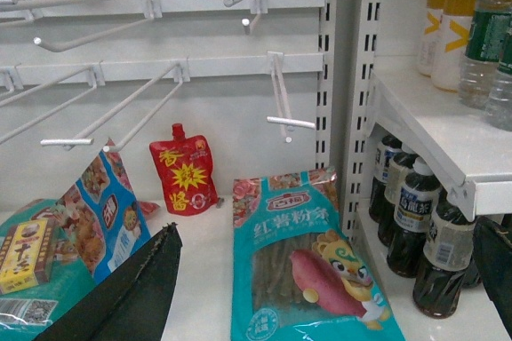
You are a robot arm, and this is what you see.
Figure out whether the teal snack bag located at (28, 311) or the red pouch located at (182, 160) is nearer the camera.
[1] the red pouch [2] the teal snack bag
[2] the teal snack bag
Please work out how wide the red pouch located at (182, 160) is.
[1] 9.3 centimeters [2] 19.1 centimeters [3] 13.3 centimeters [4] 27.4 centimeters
[1] 9.3 centimeters
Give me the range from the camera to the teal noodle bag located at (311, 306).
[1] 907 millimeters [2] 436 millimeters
[2] 436 millimeters
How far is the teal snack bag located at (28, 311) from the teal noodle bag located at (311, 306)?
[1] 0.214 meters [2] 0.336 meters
[2] 0.336 meters
